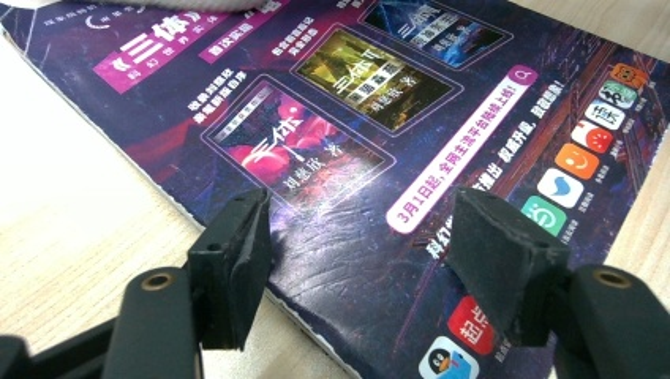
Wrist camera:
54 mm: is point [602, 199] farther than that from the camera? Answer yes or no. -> yes
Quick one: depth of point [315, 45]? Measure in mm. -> approximately 160 mm
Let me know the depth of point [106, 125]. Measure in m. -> approximately 0.135 m
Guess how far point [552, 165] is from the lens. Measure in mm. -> approximately 129 mm
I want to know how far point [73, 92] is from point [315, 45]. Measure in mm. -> approximately 106 mm
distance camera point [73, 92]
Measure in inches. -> approximately 5.6 in
